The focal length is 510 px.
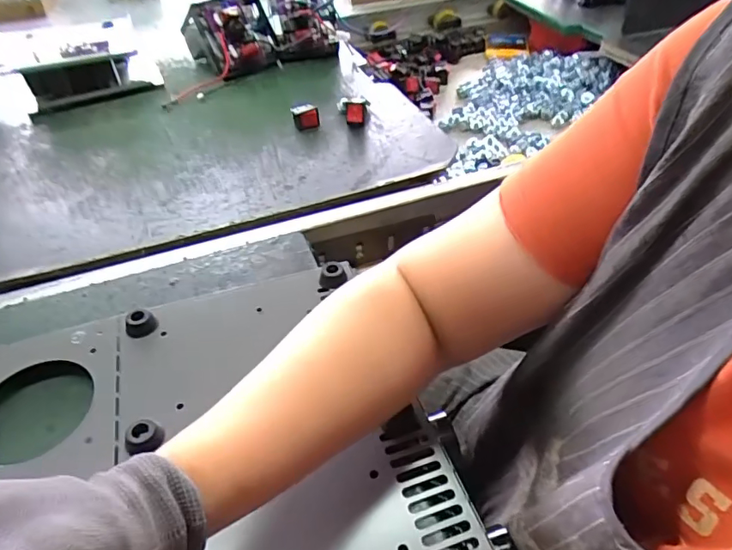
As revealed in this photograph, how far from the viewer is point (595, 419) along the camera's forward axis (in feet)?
0.853

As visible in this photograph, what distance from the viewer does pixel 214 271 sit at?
1.614 ft

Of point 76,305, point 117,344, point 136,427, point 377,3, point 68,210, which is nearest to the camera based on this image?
point 136,427

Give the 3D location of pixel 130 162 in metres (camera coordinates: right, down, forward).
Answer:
(-0.294, -0.139, 0.632)

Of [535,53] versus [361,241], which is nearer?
[361,241]

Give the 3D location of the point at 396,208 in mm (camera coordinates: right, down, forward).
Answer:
(33, -74, 573)

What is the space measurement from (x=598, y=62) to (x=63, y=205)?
0.883 metres

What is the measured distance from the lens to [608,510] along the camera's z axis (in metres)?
0.190

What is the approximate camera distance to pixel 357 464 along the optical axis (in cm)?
33.5

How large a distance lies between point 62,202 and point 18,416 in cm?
27.9

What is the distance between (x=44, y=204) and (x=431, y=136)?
1.532ft

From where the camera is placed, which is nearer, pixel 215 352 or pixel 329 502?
pixel 329 502

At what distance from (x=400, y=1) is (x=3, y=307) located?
88.7 cm

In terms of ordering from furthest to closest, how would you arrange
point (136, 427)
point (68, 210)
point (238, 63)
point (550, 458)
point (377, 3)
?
point (377, 3) > point (238, 63) > point (68, 210) > point (136, 427) > point (550, 458)

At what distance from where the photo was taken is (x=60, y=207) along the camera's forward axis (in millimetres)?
565

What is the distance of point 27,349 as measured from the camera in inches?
16.05

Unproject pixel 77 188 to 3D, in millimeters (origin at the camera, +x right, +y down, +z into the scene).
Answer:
(-337, -101, 591)

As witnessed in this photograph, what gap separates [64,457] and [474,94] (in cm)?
81.1

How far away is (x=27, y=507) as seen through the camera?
172 mm

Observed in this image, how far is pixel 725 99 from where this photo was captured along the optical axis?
7.76 inches

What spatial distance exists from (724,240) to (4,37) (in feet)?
3.879

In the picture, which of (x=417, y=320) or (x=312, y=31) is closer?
(x=417, y=320)

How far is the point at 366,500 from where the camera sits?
0.319 meters
